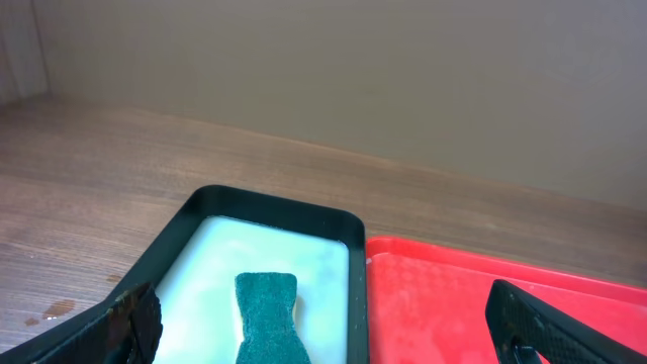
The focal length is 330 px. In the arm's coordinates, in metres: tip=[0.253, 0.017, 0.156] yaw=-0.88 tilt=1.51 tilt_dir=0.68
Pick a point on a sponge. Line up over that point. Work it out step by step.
Sponge: at (269, 313)
Going straight down, the gripper lands: below the image
Error right in the image ~ -0.014 m
Error up in the image ~ 0.102 m
Image right, in the arm's axes = (cos(yaw), sin(yaw)) = (cos(-0.88), sin(-0.88)) = (0.637, -0.771)
Image up, in the arm's axes = (-sin(yaw), cos(yaw)) = (0.771, 0.637)
Move = error right * image right + error up * image up = -0.014 * (0.637, -0.771) + 0.102 * (0.771, 0.637) = (0.070, 0.076) m
New position = tip + move = (0.253, 0.017) + (0.070, 0.076) = (0.323, 0.093) m
Distance to move = sqrt(0.070**2 + 0.076**2) = 0.103 m
Lined up already (within 0.02 m)? 0.103 >= 0.02, so no
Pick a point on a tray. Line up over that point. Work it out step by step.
Tray: at (475, 293)
Going straight down, the gripper lands: below the image
Error right in the image ~ 0.200 m
Error up in the image ~ 0.181 m
Image right, in the arm's axes = (cos(yaw), sin(yaw)) = (cos(-0.88), sin(-0.88)) = (0.637, -0.771)
Image up, in the arm's axes = (-sin(yaw), cos(yaw)) = (0.771, 0.637)
Move = error right * image right + error up * image up = 0.200 * (0.637, -0.771) + 0.181 * (0.771, 0.637) = (0.267, -0.039) m
New position = tip + move = (0.253, 0.017) + (0.267, -0.039) = (0.520, -0.022) m
Distance to move = sqrt(0.267**2 + (-0.039)**2) = 0.270 m
Lined up already (within 0.02 m)? 0.270 >= 0.02, so no
